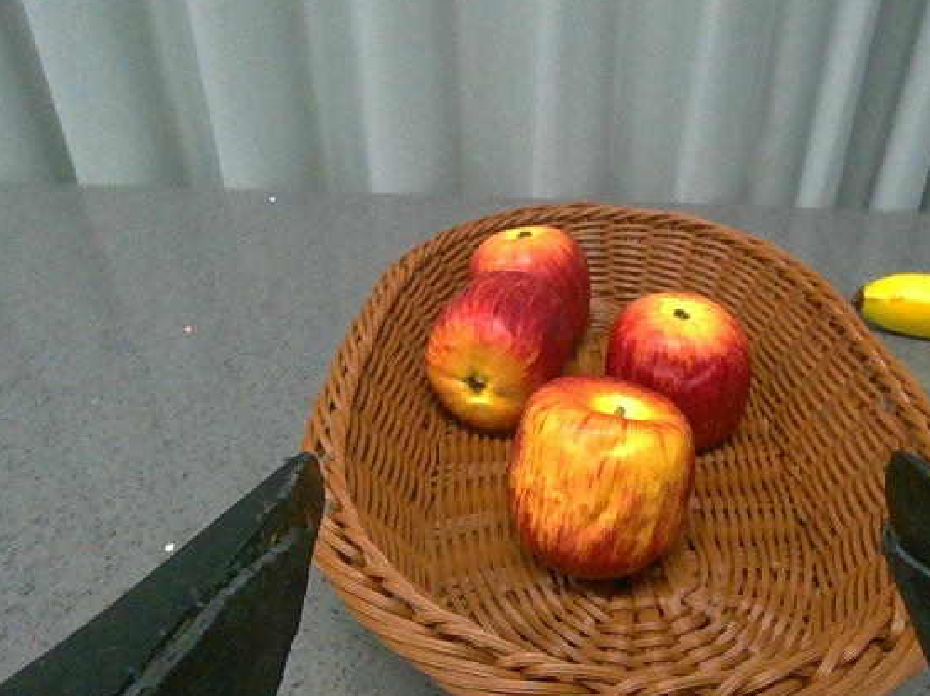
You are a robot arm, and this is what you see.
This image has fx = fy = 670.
* **shift to point the gripper at the apple basket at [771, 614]:** right: 7.6 centimeters and down: 14.0 centimeters
* **end effector approach offset of the apple basket:** 7.7 centimeters
